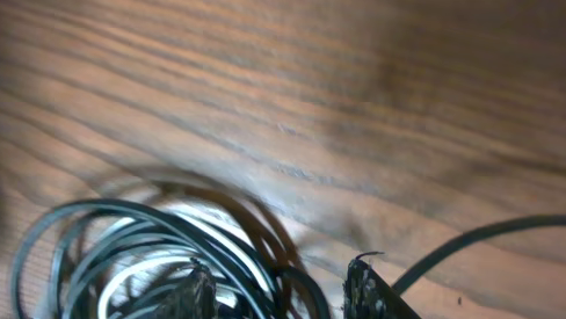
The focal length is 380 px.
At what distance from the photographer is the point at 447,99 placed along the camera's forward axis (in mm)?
152

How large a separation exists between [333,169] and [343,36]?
0.180ft

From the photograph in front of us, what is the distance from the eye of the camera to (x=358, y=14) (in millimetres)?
151

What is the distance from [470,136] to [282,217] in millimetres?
85

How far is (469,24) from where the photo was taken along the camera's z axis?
0.147 m

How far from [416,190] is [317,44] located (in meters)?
0.073

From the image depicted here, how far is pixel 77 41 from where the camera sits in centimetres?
16.7

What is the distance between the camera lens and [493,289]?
0.526ft

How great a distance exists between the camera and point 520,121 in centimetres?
15.0

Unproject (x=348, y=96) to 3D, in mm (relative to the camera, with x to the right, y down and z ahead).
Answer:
(27, -26, 156)

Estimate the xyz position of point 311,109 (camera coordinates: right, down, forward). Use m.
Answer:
(0.012, -0.021, 0.159)

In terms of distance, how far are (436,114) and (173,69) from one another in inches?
4.44

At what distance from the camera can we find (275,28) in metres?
0.156

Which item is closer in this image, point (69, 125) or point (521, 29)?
point (521, 29)

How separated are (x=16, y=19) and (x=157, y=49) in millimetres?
70

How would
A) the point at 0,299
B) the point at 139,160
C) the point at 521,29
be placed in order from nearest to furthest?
the point at 521,29, the point at 139,160, the point at 0,299

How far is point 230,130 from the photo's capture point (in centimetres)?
16.5

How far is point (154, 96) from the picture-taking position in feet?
0.547

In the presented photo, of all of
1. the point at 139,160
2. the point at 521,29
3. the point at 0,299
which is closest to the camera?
the point at 521,29

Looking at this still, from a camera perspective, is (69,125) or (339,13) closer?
(339,13)

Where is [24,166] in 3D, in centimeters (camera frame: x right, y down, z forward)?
(-12.6, 0.3, 18.0)

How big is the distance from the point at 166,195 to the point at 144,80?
0.053 meters
